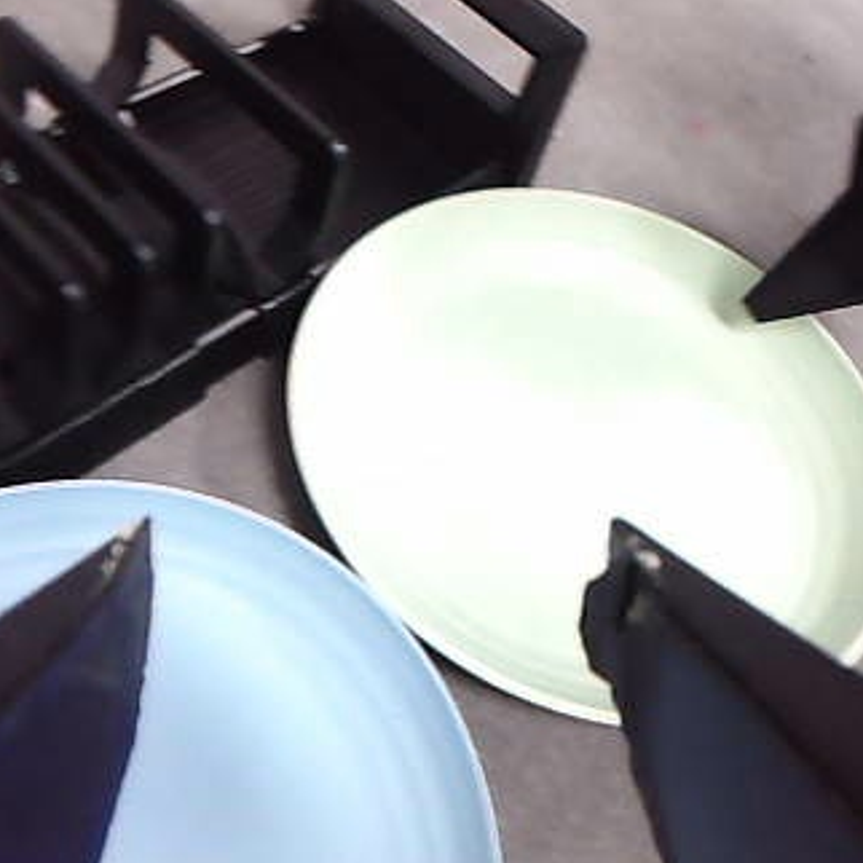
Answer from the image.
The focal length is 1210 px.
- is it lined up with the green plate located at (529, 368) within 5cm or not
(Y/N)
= N.
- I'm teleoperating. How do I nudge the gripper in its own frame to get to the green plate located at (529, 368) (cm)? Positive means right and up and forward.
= [5.2, -9.3, 27.5]
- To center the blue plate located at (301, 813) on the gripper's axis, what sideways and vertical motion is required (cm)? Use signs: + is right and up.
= [-2.0, -15.8]
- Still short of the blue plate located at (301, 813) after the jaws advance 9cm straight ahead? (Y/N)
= Y.
